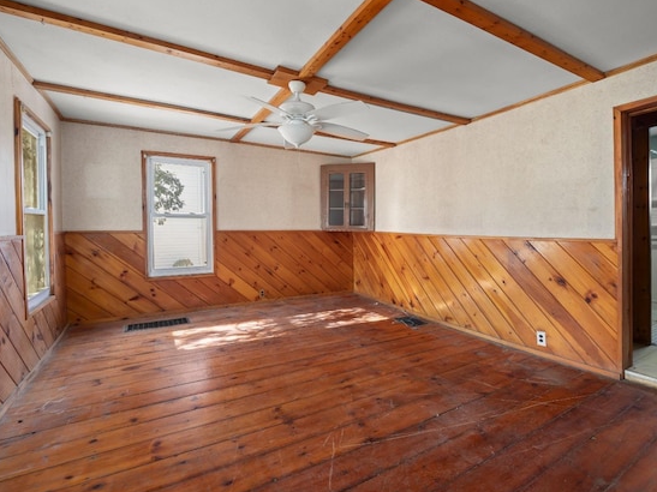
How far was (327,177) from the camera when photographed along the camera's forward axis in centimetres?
527

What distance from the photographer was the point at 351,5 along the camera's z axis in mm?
1753

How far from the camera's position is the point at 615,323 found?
2.43 metres

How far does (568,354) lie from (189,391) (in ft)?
10.2

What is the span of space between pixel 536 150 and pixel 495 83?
0.77m

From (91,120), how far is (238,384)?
3.60 metres

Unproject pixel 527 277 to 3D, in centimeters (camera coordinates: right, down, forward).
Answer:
(192, 30, 300)

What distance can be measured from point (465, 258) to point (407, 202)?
1233 mm

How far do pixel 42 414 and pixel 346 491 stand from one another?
6.54 ft

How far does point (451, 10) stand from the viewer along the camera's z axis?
1.73 metres

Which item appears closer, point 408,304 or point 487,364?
point 487,364

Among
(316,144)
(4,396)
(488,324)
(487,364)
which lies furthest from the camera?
(316,144)

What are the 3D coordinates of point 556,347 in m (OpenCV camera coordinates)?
(2.04, 0.91, 2.79)

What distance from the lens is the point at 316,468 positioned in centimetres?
158

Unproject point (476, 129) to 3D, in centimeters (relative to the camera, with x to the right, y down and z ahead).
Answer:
(165, -131, 349)

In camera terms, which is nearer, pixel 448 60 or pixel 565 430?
pixel 565 430

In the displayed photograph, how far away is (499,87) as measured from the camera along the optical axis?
2714 mm

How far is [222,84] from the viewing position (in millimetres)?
2821

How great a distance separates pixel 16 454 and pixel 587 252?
13.1 feet

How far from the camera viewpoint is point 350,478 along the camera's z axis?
1.51 m

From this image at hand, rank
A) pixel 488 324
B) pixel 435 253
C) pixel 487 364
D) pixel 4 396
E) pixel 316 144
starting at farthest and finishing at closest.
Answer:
pixel 316 144 → pixel 435 253 → pixel 488 324 → pixel 487 364 → pixel 4 396

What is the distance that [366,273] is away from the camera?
17.9ft

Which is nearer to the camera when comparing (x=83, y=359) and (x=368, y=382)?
(x=368, y=382)
